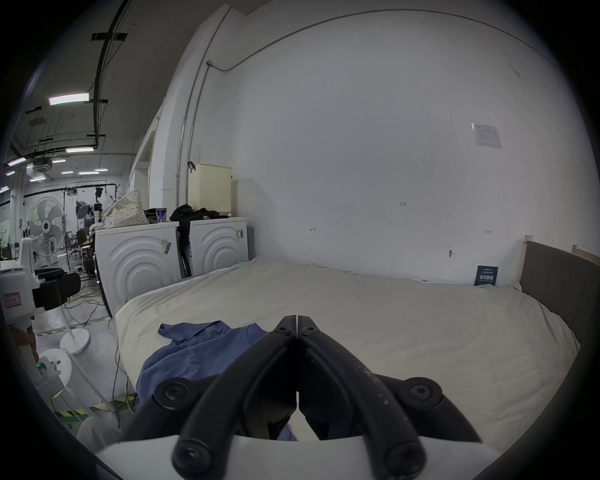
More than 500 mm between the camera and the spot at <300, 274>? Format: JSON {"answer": true}
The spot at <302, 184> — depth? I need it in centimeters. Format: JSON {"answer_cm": 133.9}
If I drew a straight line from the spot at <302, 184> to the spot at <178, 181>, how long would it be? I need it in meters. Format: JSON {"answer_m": 1.489}
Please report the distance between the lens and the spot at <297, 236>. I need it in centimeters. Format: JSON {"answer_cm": 142.8}
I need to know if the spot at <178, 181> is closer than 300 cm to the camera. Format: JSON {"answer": true}
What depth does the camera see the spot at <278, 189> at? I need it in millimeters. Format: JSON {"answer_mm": 1466}
